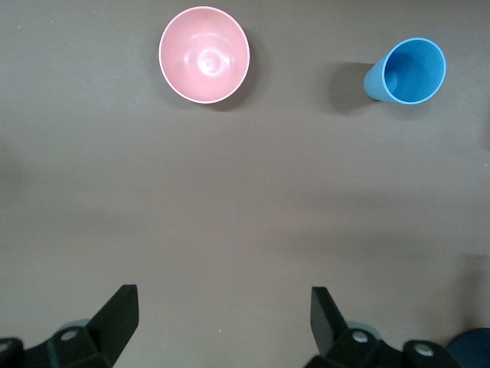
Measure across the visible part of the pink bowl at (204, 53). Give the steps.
True size ≈ 13.4 cm
Edge pixels: (159, 54), (249, 54)
Size in pixels = 249 - 159 = 90 px
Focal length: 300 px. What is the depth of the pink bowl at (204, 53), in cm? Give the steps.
Distance = focal length · true size / size in pixels = 300 · 13.4 / 90 = 44.7 cm
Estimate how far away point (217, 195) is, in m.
0.53
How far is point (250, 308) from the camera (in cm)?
57.9
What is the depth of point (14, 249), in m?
0.57
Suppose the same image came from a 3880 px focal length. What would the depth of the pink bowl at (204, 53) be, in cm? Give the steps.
Distance = focal length · true size / size in pixels = 3880 · 13.4 / 90 = 577.7 cm
